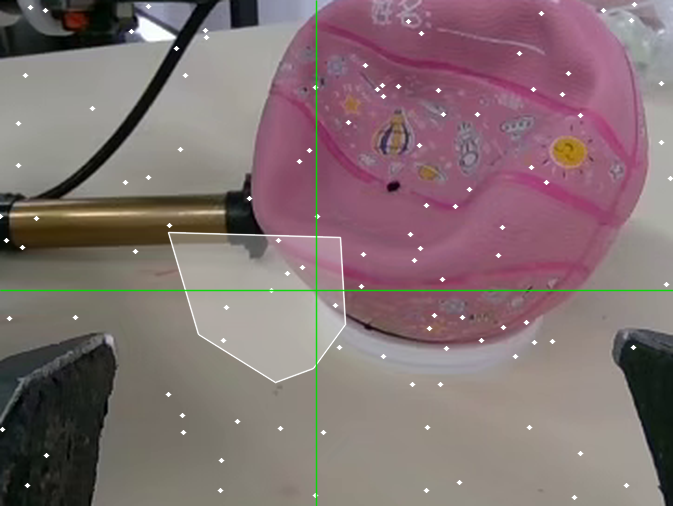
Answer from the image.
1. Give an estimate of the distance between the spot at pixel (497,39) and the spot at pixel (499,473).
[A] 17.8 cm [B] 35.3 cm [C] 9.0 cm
[A]
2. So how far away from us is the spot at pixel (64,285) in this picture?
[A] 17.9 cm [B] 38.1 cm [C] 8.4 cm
[B]
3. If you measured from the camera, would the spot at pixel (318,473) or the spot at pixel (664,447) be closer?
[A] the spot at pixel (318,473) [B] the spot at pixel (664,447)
[B]
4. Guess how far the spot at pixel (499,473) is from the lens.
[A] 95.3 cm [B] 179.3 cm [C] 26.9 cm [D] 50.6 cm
[C]
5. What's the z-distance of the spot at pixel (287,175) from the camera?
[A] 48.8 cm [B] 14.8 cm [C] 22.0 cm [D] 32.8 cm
[D]
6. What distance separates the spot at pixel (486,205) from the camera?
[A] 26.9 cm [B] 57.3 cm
[A]
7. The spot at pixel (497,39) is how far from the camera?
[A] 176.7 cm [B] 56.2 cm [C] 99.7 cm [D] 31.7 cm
[D]
